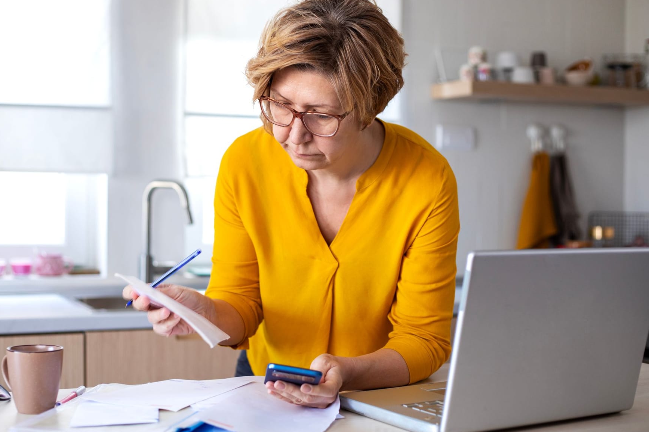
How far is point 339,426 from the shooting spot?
1037mm

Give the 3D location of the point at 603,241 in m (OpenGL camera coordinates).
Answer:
(1.29, -0.12, -3.43)

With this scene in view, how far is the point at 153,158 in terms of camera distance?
2.80m

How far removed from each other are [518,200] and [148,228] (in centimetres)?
169

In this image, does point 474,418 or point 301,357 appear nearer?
point 474,418

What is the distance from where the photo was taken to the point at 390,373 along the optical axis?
128 centimetres

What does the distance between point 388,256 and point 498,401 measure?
55 cm

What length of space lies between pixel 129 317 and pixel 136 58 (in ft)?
3.59

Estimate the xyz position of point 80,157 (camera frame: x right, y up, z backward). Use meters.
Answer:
(-0.89, 0.21, -2.67)

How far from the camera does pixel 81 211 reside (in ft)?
9.55

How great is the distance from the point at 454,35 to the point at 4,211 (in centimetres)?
202

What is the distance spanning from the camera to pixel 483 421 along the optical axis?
975 mm

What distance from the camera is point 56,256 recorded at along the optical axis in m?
2.71

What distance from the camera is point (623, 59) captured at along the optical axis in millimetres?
3504

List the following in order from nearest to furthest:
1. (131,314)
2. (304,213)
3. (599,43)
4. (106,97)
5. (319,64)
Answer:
1. (319,64)
2. (304,213)
3. (131,314)
4. (106,97)
5. (599,43)

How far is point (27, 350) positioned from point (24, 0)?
192 cm

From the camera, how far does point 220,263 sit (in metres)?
1.55

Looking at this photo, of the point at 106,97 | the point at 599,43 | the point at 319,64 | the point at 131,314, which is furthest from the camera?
the point at 599,43

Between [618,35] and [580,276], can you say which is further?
[618,35]

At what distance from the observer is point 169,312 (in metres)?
1.17

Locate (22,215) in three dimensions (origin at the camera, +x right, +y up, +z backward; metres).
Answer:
(-1.18, 0.00, -2.87)

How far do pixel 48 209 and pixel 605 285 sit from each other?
2401 millimetres
